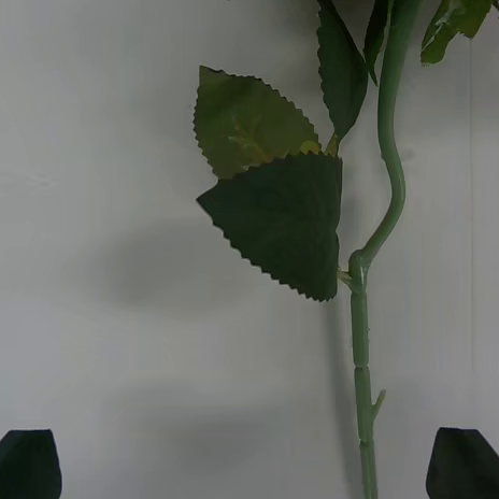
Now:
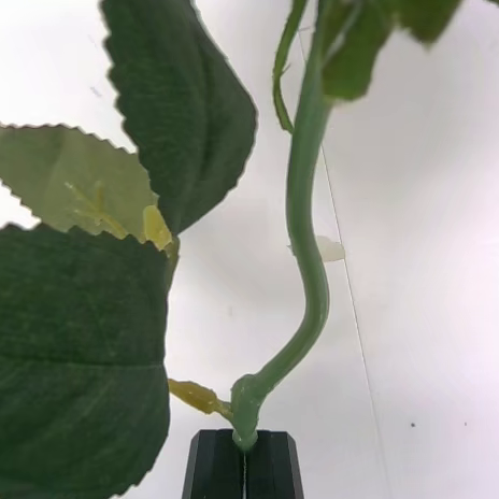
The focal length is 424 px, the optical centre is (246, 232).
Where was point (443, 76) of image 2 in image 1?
out of view
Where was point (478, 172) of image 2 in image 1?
out of view
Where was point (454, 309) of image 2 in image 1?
out of view
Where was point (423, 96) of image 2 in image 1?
out of view
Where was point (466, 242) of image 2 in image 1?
out of view
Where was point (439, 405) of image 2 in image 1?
out of view
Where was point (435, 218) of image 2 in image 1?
out of view
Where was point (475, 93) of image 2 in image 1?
out of view
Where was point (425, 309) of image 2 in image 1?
out of view
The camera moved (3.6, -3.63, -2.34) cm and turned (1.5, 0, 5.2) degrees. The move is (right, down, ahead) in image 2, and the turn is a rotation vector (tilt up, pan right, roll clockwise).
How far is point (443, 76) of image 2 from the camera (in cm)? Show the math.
In image 1: out of view, so can't triangulate
Estimated depth ≈ 15.8 cm
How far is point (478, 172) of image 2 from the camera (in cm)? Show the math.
In image 1: out of view, so can't triangulate
Estimated depth ≈ 16.9 cm
